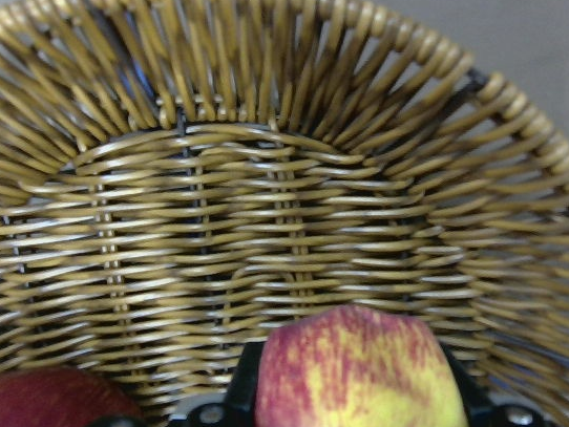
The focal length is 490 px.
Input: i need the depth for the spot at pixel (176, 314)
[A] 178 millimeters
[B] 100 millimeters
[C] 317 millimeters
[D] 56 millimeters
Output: [A] 178 millimeters
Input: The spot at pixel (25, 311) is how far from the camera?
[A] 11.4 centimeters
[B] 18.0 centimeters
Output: [B] 18.0 centimeters
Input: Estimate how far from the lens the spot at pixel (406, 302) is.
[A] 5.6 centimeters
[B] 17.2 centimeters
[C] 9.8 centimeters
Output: [B] 17.2 centimeters
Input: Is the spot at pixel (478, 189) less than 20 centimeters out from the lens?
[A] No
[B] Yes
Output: [B] Yes
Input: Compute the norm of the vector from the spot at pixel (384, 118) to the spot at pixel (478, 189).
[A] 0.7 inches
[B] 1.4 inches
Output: [B] 1.4 inches
